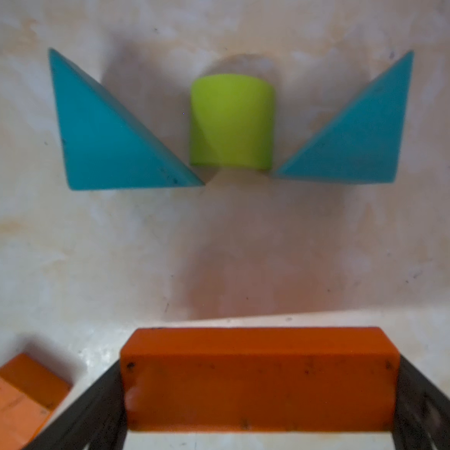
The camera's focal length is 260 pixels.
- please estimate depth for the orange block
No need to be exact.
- 8 cm.
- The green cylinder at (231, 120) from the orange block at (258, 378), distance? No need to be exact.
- 8 cm.
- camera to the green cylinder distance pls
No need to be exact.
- 10 cm.
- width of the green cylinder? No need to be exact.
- 3 cm.
